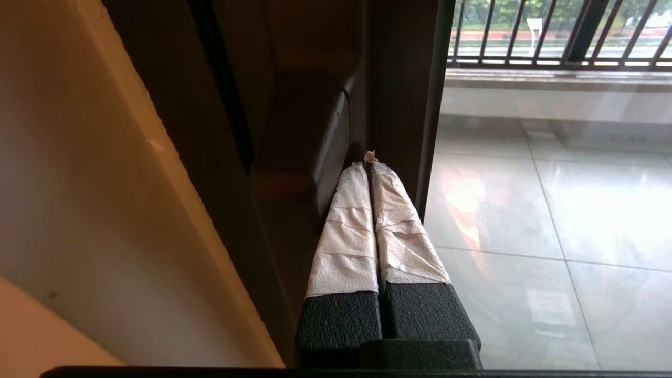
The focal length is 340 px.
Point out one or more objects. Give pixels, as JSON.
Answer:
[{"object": "dark bar handle", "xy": [328, 153]}]

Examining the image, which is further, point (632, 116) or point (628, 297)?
point (632, 116)

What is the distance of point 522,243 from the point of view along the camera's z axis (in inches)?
54.93

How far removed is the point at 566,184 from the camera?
162.8 centimetres

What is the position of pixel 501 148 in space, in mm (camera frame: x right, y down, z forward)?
(894, -245, 1849)

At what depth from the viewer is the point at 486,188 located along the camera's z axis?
164.7 centimetres

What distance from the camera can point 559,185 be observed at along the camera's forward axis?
64.00 inches

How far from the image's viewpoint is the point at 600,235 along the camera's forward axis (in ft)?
4.582

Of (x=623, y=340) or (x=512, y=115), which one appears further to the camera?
(x=512, y=115)

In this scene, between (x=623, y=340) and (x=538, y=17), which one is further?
(x=538, y=17)

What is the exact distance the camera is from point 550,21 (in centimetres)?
175.6

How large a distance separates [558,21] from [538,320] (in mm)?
1516

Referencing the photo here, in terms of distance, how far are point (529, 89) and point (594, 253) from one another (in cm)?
93.2

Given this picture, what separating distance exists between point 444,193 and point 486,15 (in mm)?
999

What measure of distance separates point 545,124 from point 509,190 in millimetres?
595

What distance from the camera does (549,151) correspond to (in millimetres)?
1804

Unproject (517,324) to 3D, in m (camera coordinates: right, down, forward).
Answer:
(0.614, 0.446, 1.154)

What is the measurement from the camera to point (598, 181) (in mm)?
1619
